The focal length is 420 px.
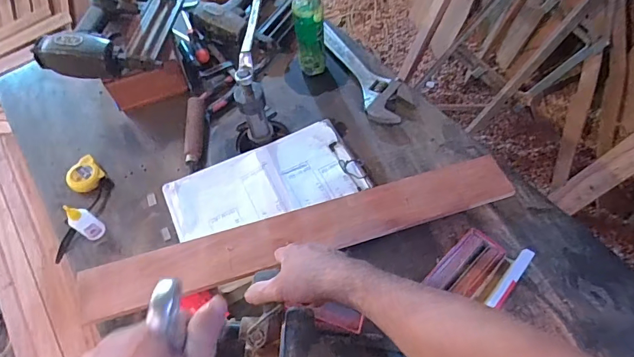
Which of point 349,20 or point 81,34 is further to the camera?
point 349,20

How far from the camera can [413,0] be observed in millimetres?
1756

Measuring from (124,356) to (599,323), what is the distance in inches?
23.84

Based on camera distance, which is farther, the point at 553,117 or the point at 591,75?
the point at 553,117

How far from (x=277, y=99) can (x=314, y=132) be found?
0.12 meters

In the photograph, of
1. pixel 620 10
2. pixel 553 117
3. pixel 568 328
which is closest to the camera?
pixel 568 328

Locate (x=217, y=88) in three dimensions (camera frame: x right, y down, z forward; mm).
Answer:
(-199, -180, 838)

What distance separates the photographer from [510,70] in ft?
4.96

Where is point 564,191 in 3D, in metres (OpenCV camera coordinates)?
(0.805, 0.043, 1.366)

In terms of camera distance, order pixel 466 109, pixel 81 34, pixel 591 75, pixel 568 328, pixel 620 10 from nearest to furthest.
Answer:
pixel 568 328 → pixel 81 34 → pixel 620 10 → pixel 591 75 → pixel 466 109

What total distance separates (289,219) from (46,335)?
427 mm

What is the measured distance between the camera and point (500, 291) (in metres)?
0.56

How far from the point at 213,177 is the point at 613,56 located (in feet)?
3.77

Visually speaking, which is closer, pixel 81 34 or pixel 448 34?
pixel 81 34

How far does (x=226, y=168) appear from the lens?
72.8cm

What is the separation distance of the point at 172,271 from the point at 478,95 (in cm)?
136.4

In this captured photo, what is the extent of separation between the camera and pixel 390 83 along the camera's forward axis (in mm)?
792

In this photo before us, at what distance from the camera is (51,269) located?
0.71m

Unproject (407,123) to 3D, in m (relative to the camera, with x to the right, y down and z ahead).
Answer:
(0.168, -0.101, 0.777)

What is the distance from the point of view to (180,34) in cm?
91.8

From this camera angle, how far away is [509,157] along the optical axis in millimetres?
1574

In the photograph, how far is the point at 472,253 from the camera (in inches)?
24.87

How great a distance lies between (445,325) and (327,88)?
575 mm
